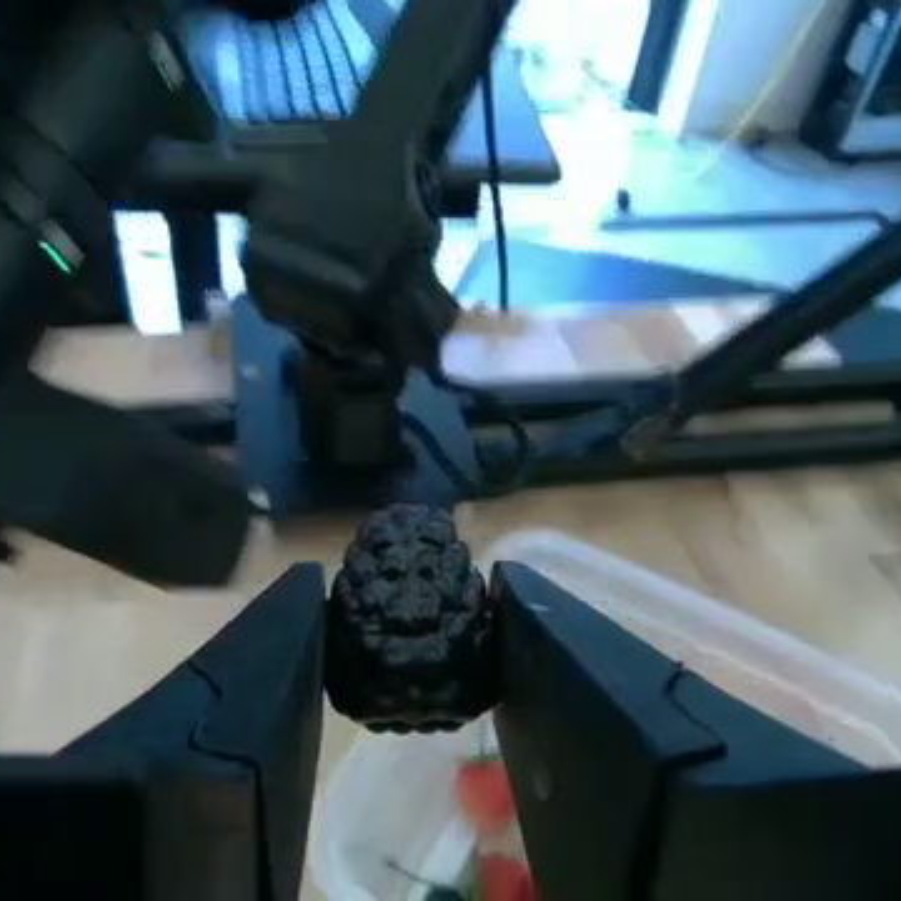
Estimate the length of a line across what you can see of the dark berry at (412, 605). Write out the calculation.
Actual size ≈ 2.9 cm
Endpoints: (412, 504), (412, 732)
Size in pixels = 732 - 504 = 228 px
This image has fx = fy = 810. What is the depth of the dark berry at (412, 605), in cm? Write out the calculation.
Depth = focal length * actual size / size in pixels = 810 * 2.9 / 228 = 10.3 cm
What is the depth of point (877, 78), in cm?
248.7
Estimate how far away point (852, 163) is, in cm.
261.4
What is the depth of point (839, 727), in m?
0.28
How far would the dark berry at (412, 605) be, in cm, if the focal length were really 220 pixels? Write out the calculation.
Depth = focal length * actual size / size in pixels = 220 * 2.9 / 228 = 2.8 cm
